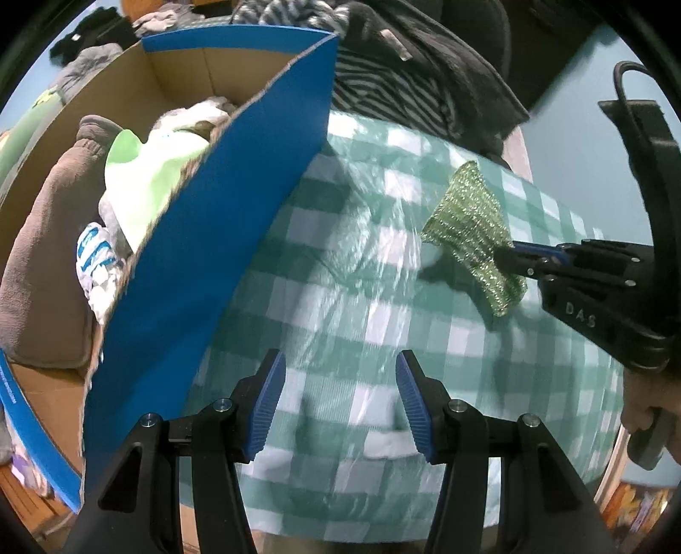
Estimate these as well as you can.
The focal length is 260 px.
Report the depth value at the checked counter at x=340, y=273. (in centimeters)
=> 18.7 cm
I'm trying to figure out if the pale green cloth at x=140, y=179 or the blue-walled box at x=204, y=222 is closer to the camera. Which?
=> the blue-walled box
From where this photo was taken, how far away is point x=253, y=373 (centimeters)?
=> 16.4 cm
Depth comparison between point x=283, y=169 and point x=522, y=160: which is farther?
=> point x=522, y=160
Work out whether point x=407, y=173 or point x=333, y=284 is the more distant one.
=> point x=407, y=173
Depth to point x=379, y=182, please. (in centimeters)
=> 20.9 cm
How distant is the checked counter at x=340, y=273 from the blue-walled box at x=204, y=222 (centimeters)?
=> 10.9 cm
